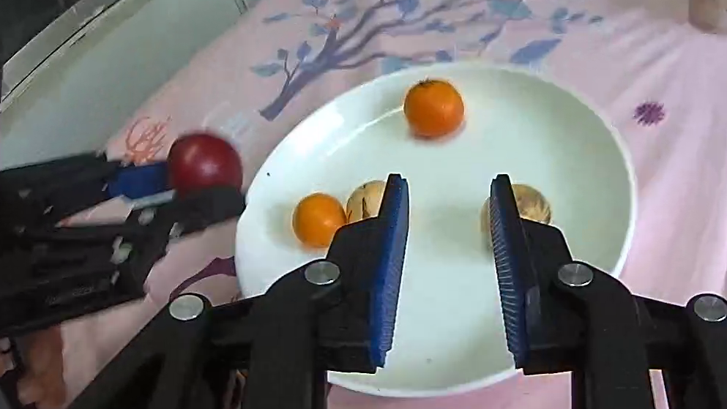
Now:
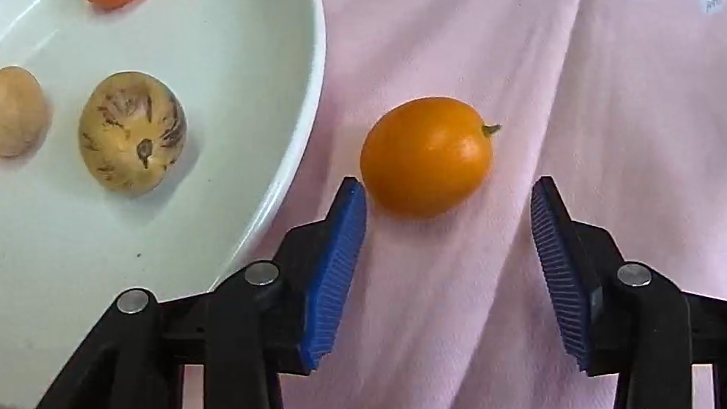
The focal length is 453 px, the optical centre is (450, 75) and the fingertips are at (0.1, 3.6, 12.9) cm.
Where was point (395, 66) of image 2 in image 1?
[652, 172]
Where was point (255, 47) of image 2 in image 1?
[572, 168]
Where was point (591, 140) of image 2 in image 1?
out of view
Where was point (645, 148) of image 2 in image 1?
out of view
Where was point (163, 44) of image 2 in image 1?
[493, 167]
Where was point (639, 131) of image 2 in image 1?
out of view
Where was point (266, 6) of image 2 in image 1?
[574, 141]
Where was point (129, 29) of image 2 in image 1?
[456, 154]
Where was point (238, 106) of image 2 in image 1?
[575, 210]
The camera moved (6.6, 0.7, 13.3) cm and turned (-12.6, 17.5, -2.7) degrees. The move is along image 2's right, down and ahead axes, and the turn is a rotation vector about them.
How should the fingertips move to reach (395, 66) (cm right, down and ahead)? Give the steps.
Match in image 1: (652, 172)
Lens distortion: too large to triangulate
Estimated depth ≈ 18.3 cm
Right of the camera = (x − centre x) × depth / focal length = (395 − 450) × 18.3 / 453 = -2.2 cm
Down from the camera = (y − centre y) × depth / focal length = (66 − 75) × 18.3 / 453 = -0.4 cm
Offset = (right, down, depth) − fingertips = (-2.2, -0.4, 18.3) − (0.1, 3.6, 12.9) = (-2.3, -4.0, 5.4) cm
If I closed now, would that point be between the fingertips? no
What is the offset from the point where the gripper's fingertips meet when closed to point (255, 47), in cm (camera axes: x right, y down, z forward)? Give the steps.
Match in image 1: (572, 168)
Lens distortion: too large to triangulate
Estimated depth ≈ 16.7 cm
Right of the camera ≈ -7.7 cm
Down from the camera ≈ -1.1 cm
Offset = (right, down, depth) − fingertips = (-7.7, -1.1, 16.7) − (0.1, 3.6, 12.9) = (-7.8, -4.7, 3.8) cm
If I closed now, would that point be between the fingertips? no
